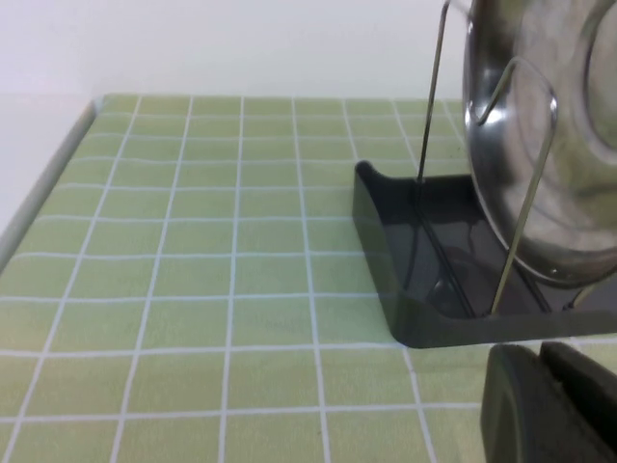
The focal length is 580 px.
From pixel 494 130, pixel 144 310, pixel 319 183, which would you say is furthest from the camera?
pixel 319 183

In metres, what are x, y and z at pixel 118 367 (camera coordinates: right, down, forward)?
(-0.094, 0.065, 0.295)

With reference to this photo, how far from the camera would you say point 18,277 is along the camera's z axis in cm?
34.4

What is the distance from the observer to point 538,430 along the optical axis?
0.264 ft

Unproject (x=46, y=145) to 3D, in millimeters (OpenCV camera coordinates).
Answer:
(-204, -74, 465)

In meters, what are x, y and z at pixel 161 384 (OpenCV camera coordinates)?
(-0.070, 0.071, 0.287)

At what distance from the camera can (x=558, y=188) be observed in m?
0.34

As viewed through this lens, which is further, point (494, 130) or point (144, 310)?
point (494, 130)

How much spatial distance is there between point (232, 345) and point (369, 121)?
0.924 feet

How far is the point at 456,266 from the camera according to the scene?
1.208ft

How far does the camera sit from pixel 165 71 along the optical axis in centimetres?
53.2

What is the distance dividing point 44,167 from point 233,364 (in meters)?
0.24

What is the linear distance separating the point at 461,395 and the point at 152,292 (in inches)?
7.02

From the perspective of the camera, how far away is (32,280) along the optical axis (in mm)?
342

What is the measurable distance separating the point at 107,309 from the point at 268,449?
127mm

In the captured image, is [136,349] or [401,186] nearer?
[136,349]

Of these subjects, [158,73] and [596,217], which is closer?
[596,217]

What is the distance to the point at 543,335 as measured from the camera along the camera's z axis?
1.045ft

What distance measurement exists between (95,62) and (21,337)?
11.97 inches

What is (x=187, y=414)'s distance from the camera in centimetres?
27.4

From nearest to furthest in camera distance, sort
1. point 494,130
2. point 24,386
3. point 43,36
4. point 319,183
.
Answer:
point 24,386
point 494,130
point 319,183
point 43,36

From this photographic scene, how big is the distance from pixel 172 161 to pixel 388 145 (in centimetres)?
17.8

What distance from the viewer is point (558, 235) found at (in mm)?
323
